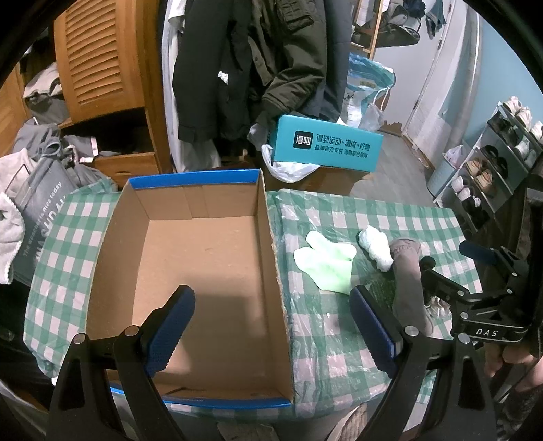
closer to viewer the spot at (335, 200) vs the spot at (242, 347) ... spot at (242, 347)
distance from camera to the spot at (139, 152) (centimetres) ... 76
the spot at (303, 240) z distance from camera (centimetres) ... 37
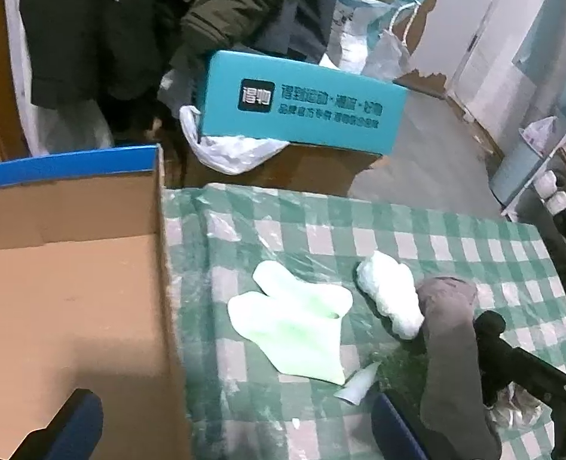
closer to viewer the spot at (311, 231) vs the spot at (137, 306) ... spot at (137, 306)
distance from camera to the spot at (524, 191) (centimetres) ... 119
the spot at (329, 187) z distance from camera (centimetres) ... 75
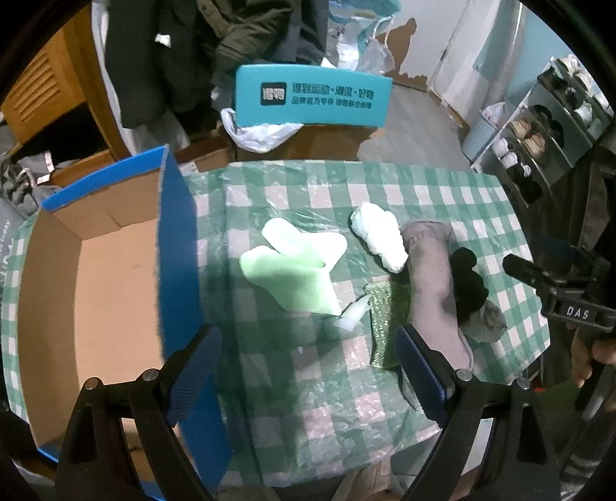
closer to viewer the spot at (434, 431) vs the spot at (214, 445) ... spot at (214, 445)
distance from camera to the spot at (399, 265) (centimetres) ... 27
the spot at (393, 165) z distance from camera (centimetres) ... 34
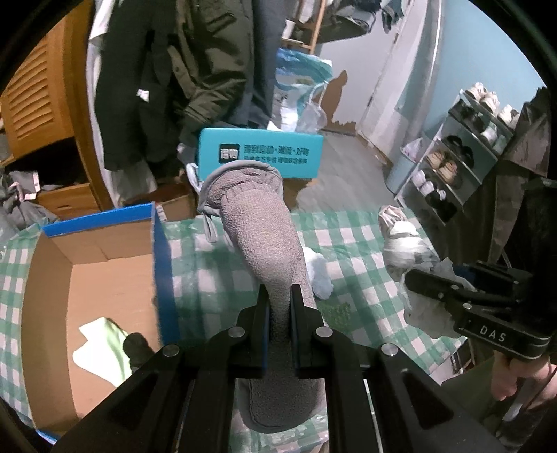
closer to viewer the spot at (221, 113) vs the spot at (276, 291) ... spot at (276, 291)
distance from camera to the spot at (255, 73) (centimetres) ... 41
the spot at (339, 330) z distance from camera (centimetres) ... 31
